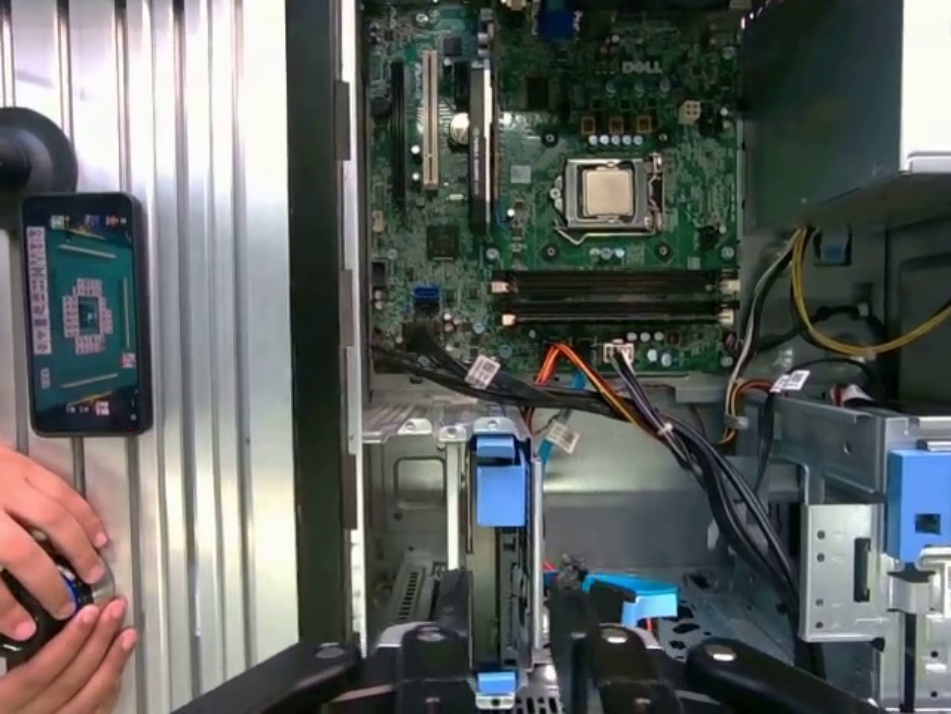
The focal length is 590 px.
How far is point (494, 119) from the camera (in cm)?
32.4
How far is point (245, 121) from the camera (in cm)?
40.3
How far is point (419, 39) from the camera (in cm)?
38.6
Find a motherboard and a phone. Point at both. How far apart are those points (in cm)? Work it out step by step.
Motherboard: pixel (553, 145), depth ≈ 38.8 cm
Phone: pixel (83, 238), depth ≈ 39.4 cm
Offset in the image plane ≈ 32.3 cm
Depth offset = 39.4 − 38.8 = 0.6 cm
Distance = √(offset in the image plane² + depth offset²) = √(32.3² + 0.6²) = 32.3 cm
